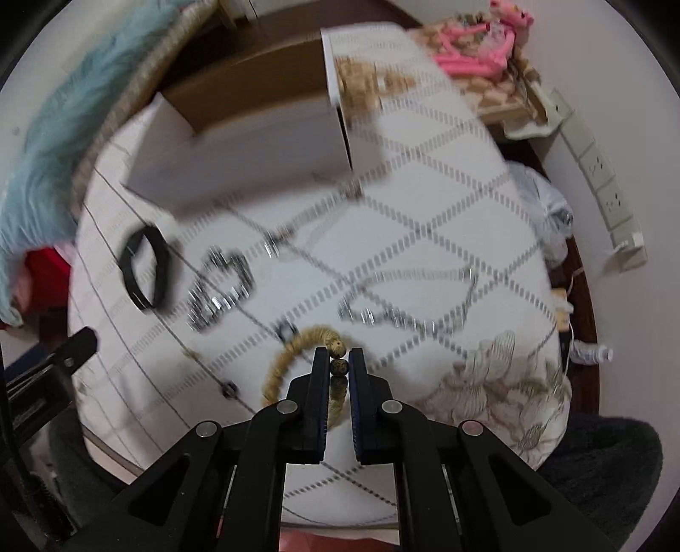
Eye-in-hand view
Q1. which one closer to camera, the spot at (526, 346) or the spot at (355, 395)? Reply in plain English.
A1. Between the spot at (355, 395) and the spot at (526, 346), the nearer to the camera turns out to be the spot at (355, 395).

Q2. Does the box near (255, 132) lie beyond 2.1 in of the camera?
A2. Yes

Q3. distance camera the spot at (470, 409)
Reply in plain English.
A3. Seen from the camera, the spot at (470, 409) lies at a depth of 5.6 in.

Q4. Camera distance of the spot at (330, 315)? Reply in plain English.
A4. Seen from the camera, the spot at (330, 315) lies at a depth of 6.7 in.

